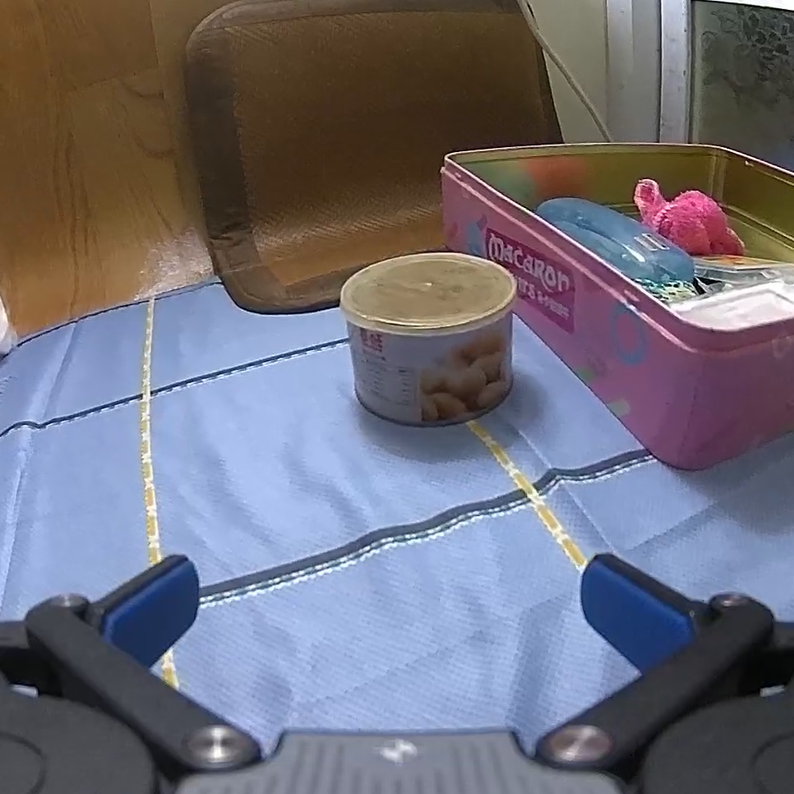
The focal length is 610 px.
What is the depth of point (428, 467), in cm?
26.4
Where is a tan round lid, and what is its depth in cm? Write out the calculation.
Pixel: (413, 293)
Opposite edges: (341, 296), (515, 289)
Apparent span = sqrt((515 - 341)**2 + (296 - 289)**2) = 174 px
Physical span ~ 8.3 cm
Depth = focal length * physical span / apparent span = 610 * 8.3 / 174 = 29.1 cm
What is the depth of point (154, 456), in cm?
28.7
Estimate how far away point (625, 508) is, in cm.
23.4
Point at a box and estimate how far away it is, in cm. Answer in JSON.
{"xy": [700, 397], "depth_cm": 22.8}
